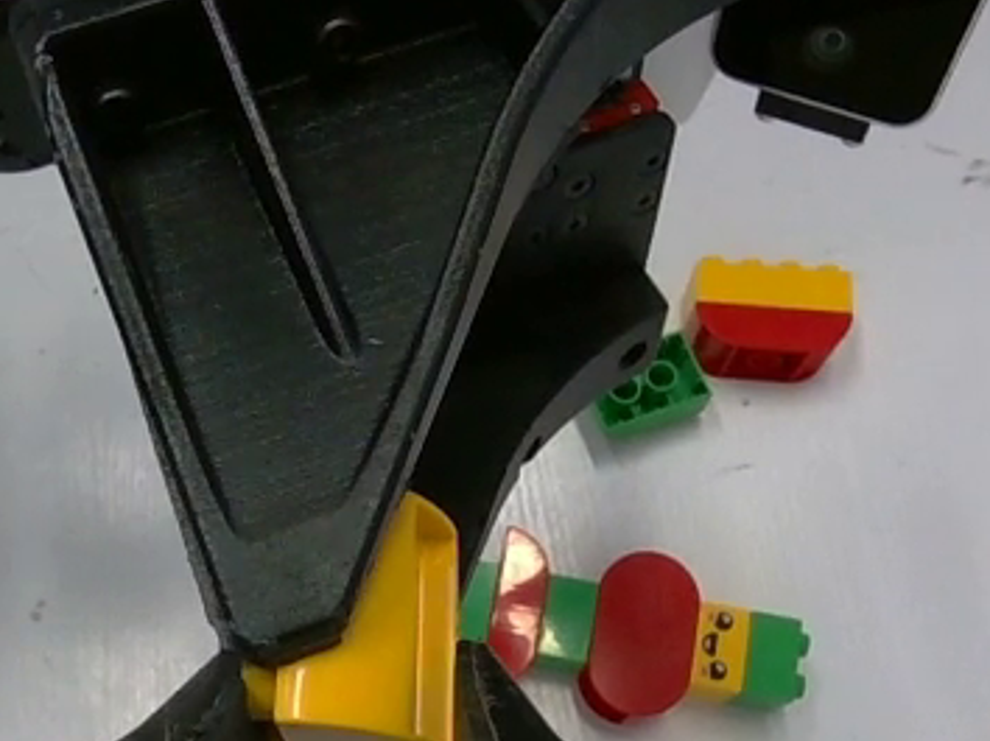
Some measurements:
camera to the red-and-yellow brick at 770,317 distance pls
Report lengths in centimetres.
44.6

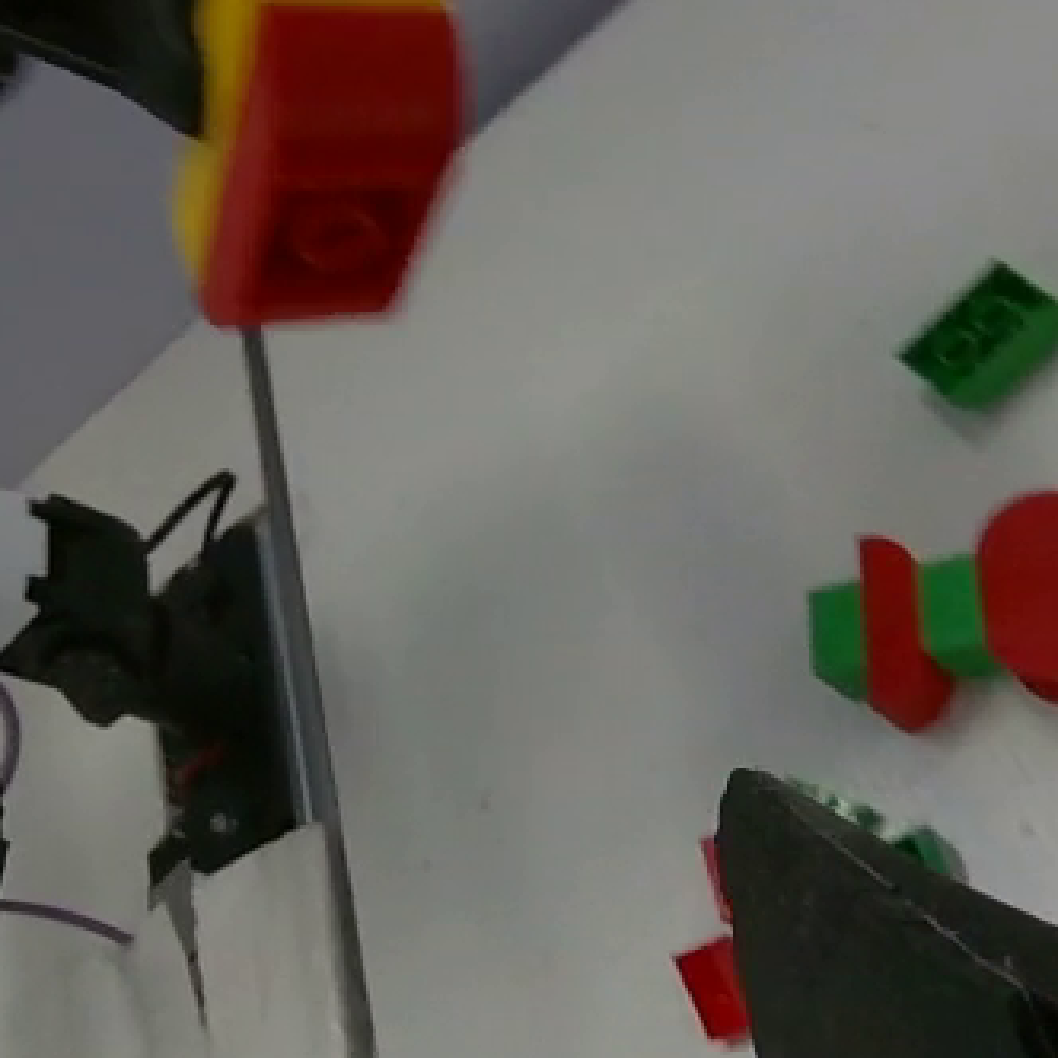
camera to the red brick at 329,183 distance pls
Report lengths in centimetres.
19.2

